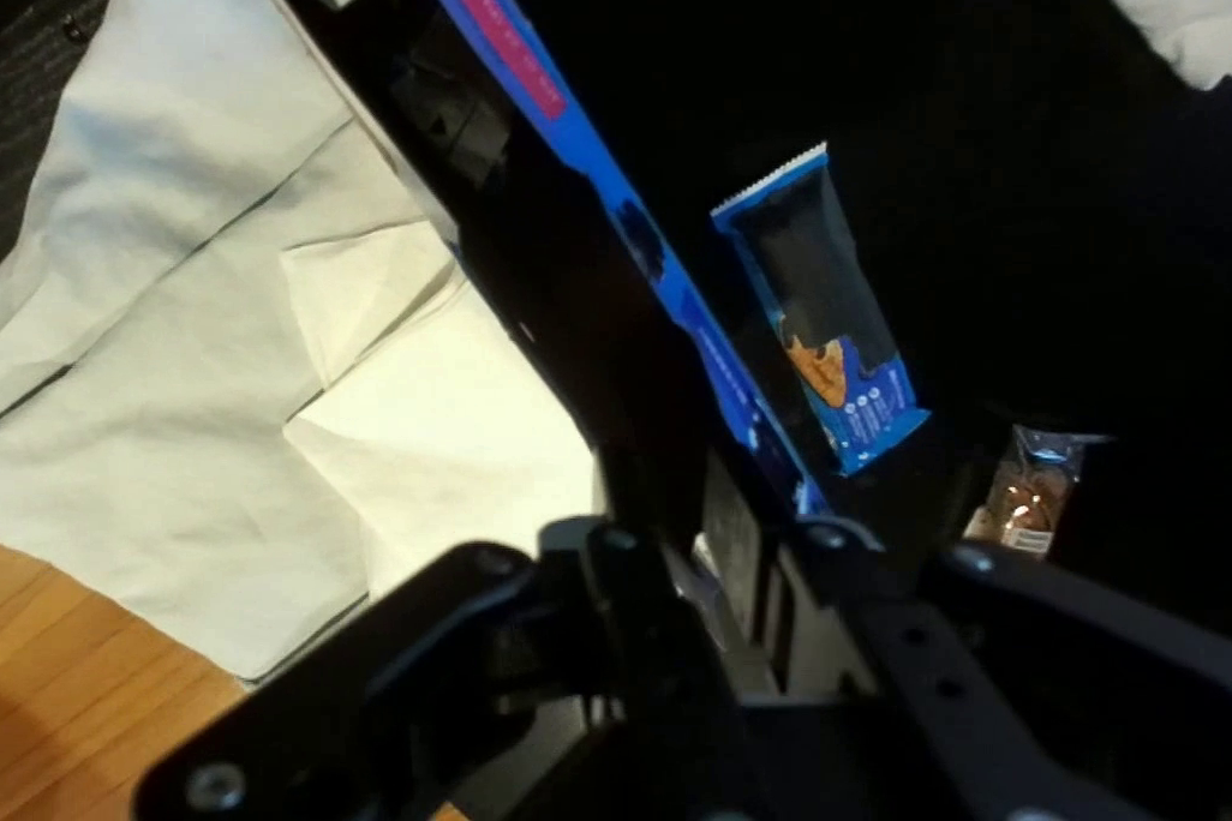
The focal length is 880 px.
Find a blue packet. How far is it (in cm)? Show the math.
Position in the image: (824, 316)
Edges: (778, 339), (872, 291)
Apparent size = sqrt((872 - 778)^2 + (339 - 291)^2) = 106 px
Real size: about 4.4 cm
Distance from the camera = focal length * real size / apparent size = 880 * 4.4 / 106 = 36.5 cm
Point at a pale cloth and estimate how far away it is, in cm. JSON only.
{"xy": [139, 352], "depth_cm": 32.7}
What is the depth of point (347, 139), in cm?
31.5
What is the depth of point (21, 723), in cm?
131.8
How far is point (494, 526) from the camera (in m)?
0.36
